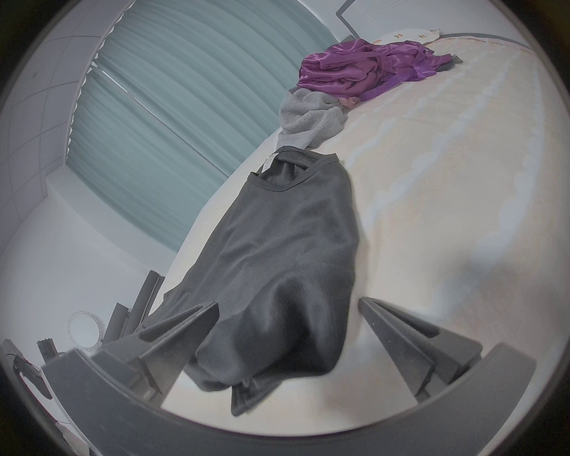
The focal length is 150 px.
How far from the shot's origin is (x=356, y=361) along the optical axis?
59mm

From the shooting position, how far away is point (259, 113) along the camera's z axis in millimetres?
1179

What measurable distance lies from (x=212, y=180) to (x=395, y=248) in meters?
1.781

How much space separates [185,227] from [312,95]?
2228 mm

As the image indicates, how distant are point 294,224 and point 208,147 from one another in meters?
1.608

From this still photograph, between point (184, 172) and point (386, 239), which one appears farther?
point (184, 172)

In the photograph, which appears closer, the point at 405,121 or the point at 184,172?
the point at 405,121

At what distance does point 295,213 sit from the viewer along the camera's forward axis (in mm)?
151

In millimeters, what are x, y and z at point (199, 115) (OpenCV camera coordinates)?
(-782, -1045, 1112)

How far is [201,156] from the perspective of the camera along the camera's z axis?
136.6 cm

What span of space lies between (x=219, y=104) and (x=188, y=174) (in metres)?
0.799

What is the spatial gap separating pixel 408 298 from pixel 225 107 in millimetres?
1643

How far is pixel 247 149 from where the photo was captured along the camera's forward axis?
1.381 m

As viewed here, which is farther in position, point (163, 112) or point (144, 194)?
point (144, 194)

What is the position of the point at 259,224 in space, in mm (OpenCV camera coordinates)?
(-29, -5, 181)

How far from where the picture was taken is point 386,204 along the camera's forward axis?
3.90 inches

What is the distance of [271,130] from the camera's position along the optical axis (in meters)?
1.288

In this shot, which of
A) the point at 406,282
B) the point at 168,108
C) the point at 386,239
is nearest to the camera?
the point at 406,282

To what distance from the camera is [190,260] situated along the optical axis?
1.431 feet

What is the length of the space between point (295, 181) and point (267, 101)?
4.694 feet

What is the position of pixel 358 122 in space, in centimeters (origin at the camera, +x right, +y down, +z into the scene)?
(11.7, -16.8, 20.0)

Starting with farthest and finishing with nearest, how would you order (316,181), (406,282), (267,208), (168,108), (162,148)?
(162,148)
(168,108)
(267,208)
(316,181)
(406,282)

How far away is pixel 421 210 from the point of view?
7.7 centimetres
